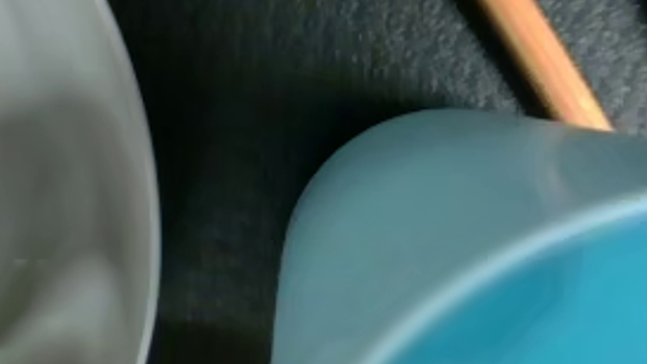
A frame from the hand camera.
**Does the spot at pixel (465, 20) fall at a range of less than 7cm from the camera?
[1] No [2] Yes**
[1]

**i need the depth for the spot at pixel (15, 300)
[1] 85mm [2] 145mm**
[2]

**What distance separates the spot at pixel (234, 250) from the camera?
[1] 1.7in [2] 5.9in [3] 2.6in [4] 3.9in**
[2]

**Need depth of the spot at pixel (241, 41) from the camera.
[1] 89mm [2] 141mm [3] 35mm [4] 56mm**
[2]

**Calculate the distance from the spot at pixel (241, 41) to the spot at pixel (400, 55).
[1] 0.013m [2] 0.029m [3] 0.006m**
[2]

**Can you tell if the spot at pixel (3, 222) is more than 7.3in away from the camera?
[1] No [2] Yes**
[1]

